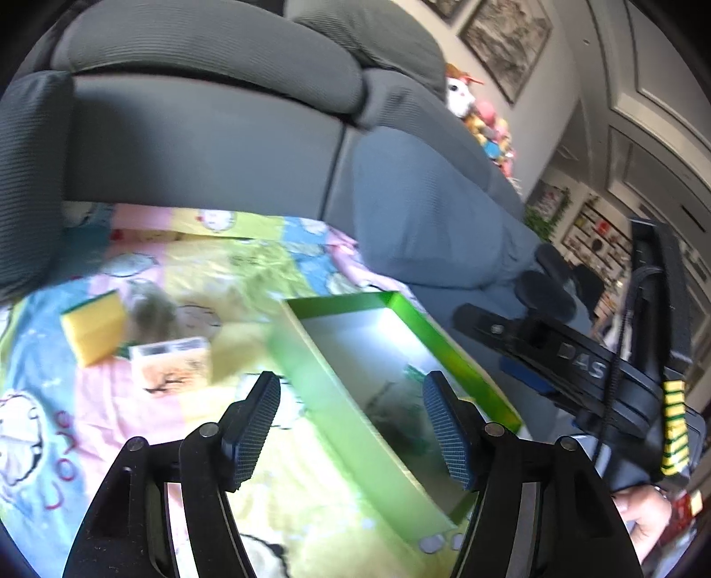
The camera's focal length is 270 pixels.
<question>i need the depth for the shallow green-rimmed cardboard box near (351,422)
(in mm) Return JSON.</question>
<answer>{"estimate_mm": 207}</answer>
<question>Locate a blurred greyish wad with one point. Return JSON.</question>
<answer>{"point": [153, 311]}</answer>
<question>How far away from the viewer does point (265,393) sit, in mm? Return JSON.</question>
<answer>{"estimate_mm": 96}</answer>
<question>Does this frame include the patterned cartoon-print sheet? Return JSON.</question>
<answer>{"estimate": true}</answer>
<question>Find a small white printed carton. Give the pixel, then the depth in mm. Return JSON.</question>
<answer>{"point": [171, 362], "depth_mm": 191}</answer>
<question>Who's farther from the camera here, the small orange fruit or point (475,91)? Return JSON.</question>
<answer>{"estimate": null}</answer>
